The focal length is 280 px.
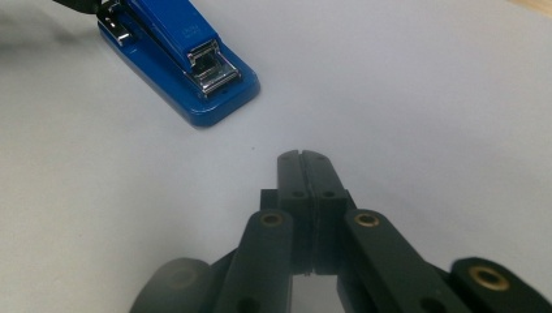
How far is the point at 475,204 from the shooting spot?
139 mm

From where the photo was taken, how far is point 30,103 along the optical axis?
6.88 inches

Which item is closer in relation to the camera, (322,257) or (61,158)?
(322,257)

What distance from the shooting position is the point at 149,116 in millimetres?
168

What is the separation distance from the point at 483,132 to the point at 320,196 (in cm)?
13.9

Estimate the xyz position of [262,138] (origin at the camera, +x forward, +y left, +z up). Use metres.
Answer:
(0.160, 0.007, 0.010)

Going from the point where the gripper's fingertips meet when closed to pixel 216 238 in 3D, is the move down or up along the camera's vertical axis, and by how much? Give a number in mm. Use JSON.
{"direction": "down", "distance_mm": 32}

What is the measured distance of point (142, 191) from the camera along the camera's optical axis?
5.68 inches

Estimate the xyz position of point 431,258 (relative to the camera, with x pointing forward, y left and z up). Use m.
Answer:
(0.126, -0.070, -0.046)

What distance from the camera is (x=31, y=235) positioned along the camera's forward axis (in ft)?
0.44

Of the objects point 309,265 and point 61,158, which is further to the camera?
point 61,158

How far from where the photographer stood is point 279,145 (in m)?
0.16

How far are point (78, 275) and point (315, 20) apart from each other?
0.21 meters

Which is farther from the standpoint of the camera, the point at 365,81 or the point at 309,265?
the point at 365,81

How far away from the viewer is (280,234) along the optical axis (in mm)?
64

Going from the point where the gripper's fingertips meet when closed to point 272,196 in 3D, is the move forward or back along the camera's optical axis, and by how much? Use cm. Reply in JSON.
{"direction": "back", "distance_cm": 2.7}

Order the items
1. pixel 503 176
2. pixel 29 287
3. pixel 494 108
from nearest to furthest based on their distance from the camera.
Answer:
pixel 29 287
pixel 503 176
pixel 494 108

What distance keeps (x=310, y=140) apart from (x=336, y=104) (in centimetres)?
3.1

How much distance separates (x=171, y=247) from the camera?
0.13 meters

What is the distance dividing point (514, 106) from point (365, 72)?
9.1 centimetres

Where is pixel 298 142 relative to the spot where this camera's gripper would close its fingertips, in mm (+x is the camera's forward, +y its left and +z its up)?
(46, -4, 14)

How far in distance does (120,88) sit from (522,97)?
0.829 feet

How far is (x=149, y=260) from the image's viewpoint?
12.7 centimetres

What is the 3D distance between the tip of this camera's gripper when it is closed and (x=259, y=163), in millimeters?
43

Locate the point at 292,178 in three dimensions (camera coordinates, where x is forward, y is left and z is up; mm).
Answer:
(86, -5, -7)

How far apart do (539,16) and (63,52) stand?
1.155 ft

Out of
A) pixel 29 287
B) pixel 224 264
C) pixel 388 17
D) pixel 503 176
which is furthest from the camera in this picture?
pixel 388 17
